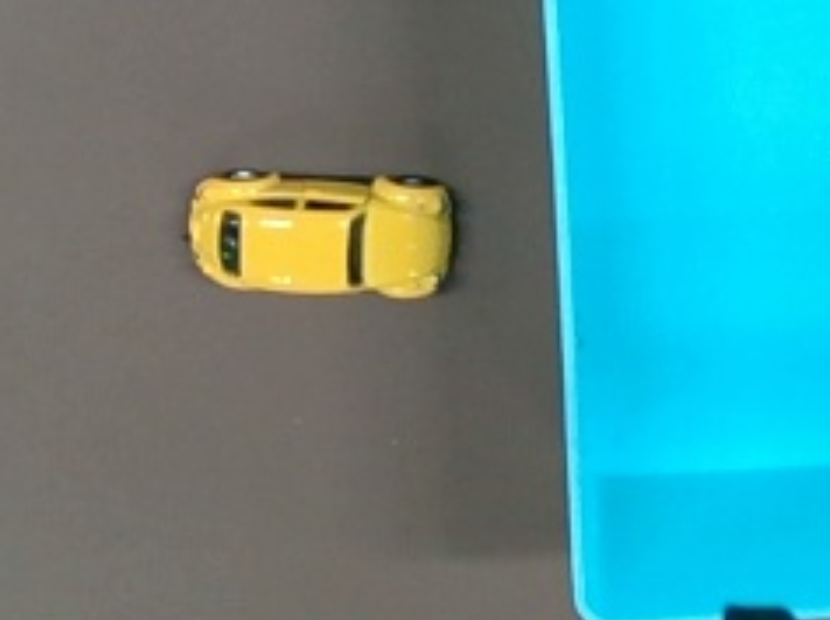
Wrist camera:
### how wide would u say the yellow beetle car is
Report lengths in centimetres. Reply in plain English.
The span of the yellow beetle car from edge to edge is 4.7 centimetres.

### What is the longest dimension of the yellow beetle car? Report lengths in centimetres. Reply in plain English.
In the real world, the longest dimension of the yellow beetle car is about 10.7 centimetres.

